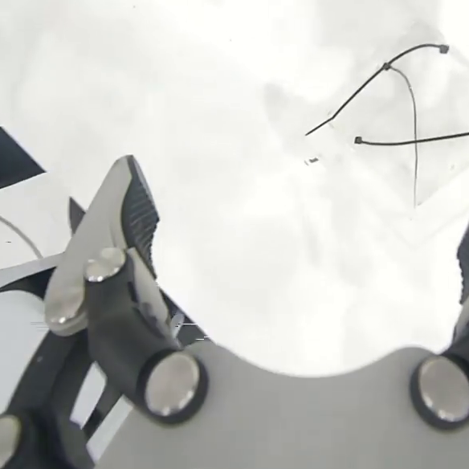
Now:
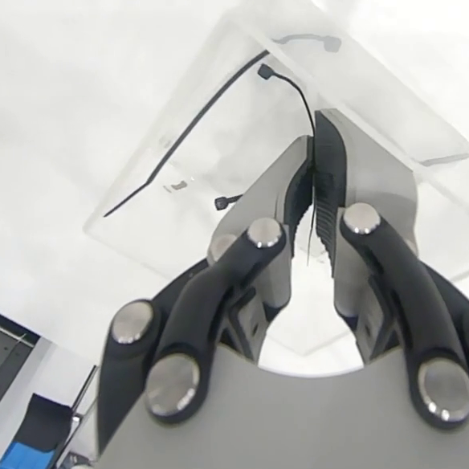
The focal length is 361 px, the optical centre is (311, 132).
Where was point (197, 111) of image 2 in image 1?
[335, 104]
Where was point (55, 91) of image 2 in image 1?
[253, 96]
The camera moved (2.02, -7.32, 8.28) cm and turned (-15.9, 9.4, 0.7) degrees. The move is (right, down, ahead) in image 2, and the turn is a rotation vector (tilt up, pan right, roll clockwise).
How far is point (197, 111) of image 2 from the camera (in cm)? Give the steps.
Same point in image 1: (335, 104)
Lens distortion: small
Without the rotation = (335, 104) rotated by (15.9, -9.4, -0.7) degrees = (274, -2)
Disparity in y = -2 - 111 = -113 px
Pixels from centre = -2 - 132 = -134 px
Depth = (focal length * move down - pixels from centre * move ahead) / disparity = (361 * (-7.32) - (-134) * 8.28) / (-113) = (-2642.52 - (-1109.52)) / (-113) = -1533 / (-113) = 13.6 cm
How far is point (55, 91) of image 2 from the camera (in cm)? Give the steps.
Same point in image 1: (253, 96)
Lens distortion: small
Without the rotation = (253, 96) rotated by (15.9, -9.4, -0.7) degrees = (182, -14)
Disparity in x = 182 - 55 = 127 px
Pixels from centre = 182 - 311 = -129 px
Depth = (focal length * move right - pixels from centre * move ahead) / disparity = (361 * 2.02 - (-129) * 8.28) / 127 = (729.22 - (-1068.12)) / 127 = 1797.34 / 127 = 14.2 cm
